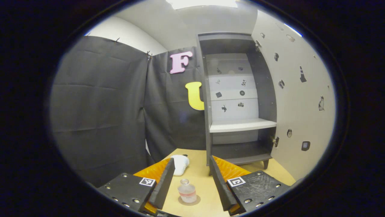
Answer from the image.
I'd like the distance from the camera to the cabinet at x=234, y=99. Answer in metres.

0.683 metres.

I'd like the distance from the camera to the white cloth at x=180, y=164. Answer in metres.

0.521 metres.

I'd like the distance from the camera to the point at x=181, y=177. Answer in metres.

0.463 metres.

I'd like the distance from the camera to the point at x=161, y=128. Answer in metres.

1.042 metres.

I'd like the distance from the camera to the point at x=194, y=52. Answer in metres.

1.032 metres.

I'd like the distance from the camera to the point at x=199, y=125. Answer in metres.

0.931 metres.

